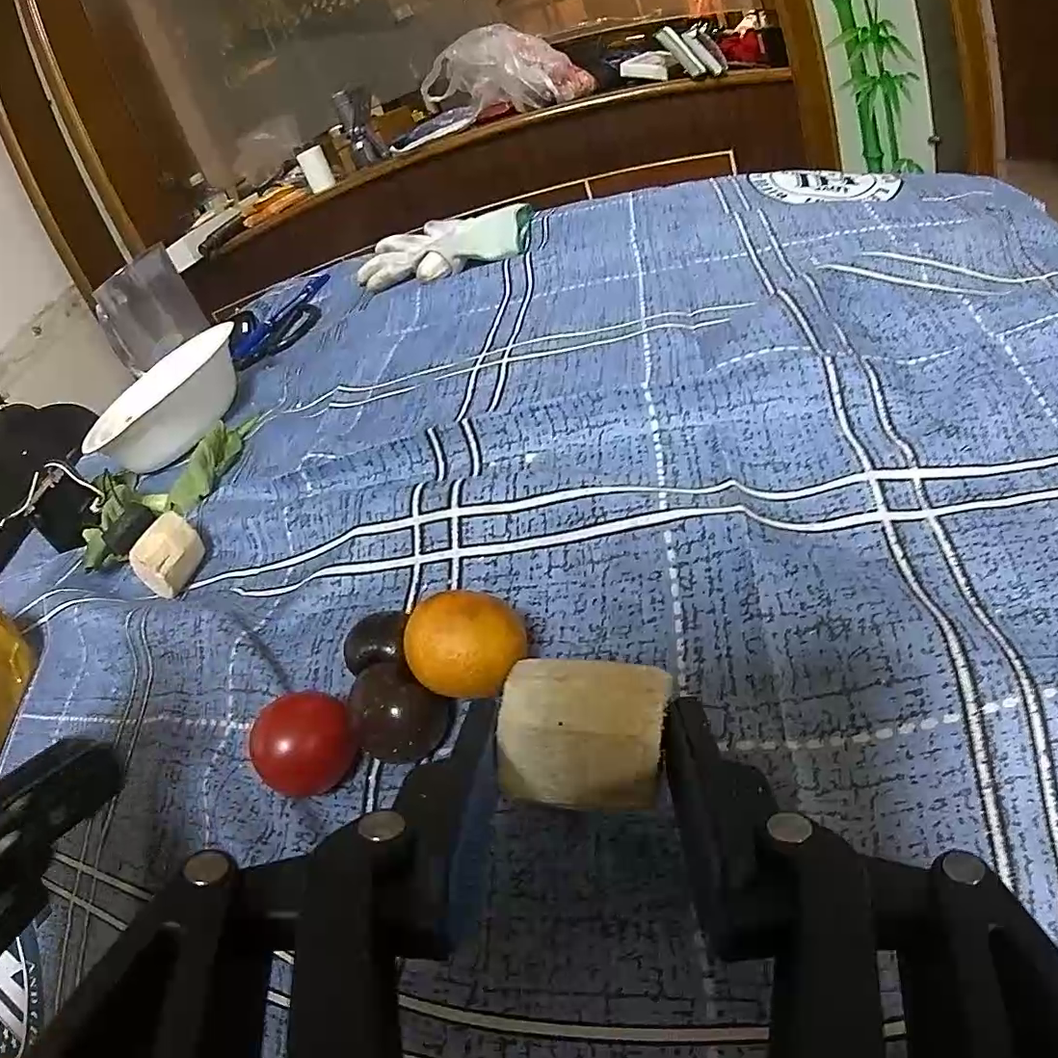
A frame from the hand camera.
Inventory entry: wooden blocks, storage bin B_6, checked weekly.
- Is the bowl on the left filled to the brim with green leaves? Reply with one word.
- No
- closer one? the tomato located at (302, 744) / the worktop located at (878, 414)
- the tomato
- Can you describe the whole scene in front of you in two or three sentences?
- I'm holding a pale, wooden-looking block over a blue cloth with white and black lines. Beside it are an orange round fruit, a shiny red one and two dark round objects, while a white bowl, some green leaves and another pale block lie to the left. Farther back are a pair of gloves and a brown wooden counter cluttered with items, including a plastic bag.
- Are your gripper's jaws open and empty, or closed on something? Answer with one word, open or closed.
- Closed
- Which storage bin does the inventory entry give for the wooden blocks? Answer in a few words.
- Bin B_6
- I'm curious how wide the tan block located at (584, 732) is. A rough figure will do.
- 30 millimeters
